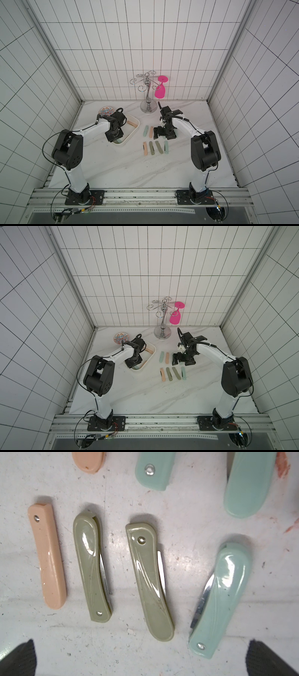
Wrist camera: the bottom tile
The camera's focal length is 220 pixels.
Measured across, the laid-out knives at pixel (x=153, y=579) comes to 19 millimetres.
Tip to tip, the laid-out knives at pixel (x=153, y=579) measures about 98 millimetres.
